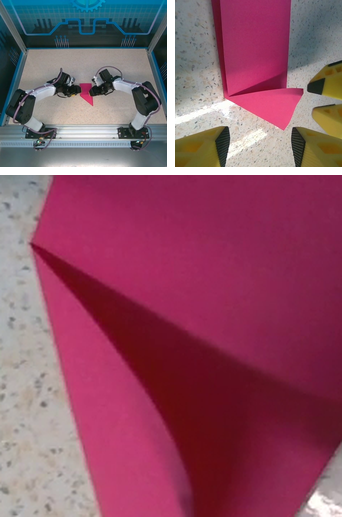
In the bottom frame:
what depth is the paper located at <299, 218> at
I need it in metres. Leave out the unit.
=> 0.117
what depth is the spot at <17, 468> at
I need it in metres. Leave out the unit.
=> 0.179
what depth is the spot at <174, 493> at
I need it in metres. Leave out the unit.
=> 0.140
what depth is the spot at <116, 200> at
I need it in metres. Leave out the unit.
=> 0.142
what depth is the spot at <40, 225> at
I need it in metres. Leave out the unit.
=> 0.159
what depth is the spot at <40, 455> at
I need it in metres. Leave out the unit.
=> 0.171
